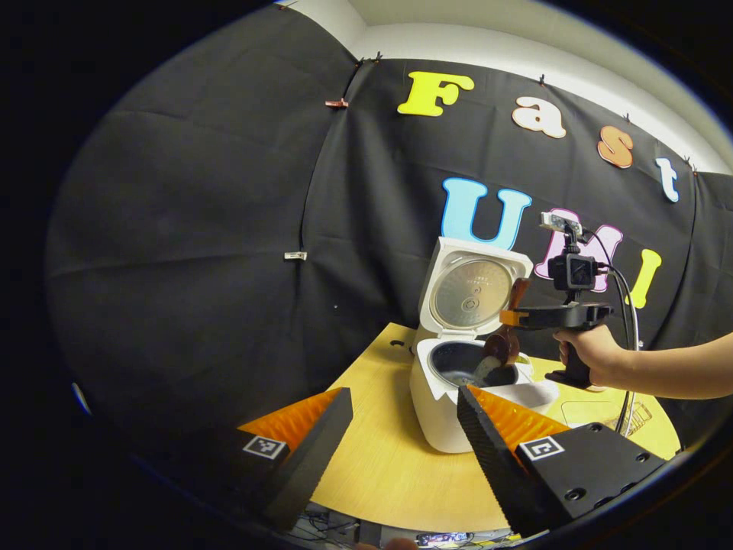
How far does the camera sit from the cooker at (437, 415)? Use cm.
32.4
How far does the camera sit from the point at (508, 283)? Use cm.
49.0
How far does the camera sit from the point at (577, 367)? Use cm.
21.5
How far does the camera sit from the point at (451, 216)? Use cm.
81.5
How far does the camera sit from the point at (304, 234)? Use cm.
91.0
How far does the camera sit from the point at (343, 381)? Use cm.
55.7
